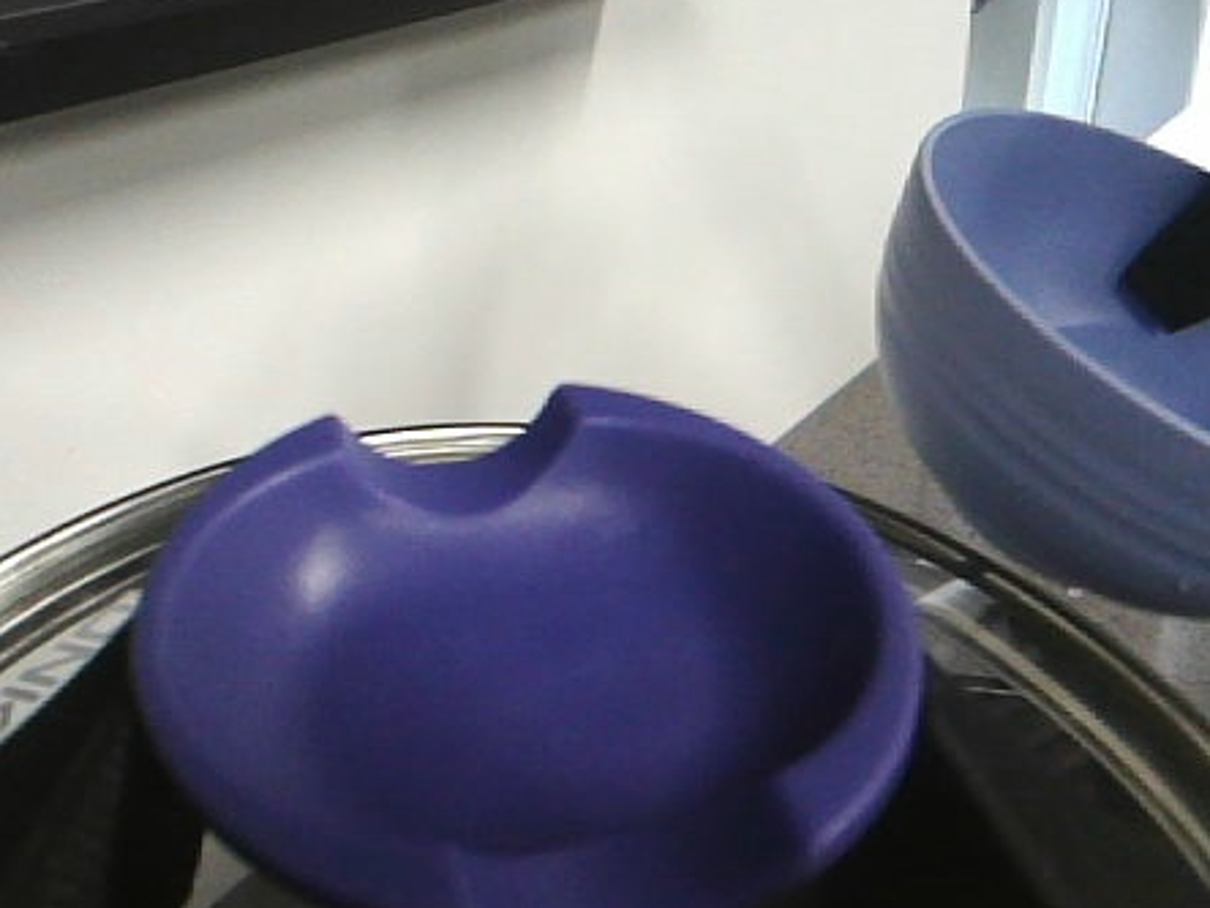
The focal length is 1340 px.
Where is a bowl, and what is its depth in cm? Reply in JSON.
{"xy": [560, 696], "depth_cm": 11.3}
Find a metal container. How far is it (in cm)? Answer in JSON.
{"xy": [1026, 636], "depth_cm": 18.2}
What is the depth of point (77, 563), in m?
0.176
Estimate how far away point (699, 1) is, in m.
0.581
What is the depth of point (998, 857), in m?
0.095
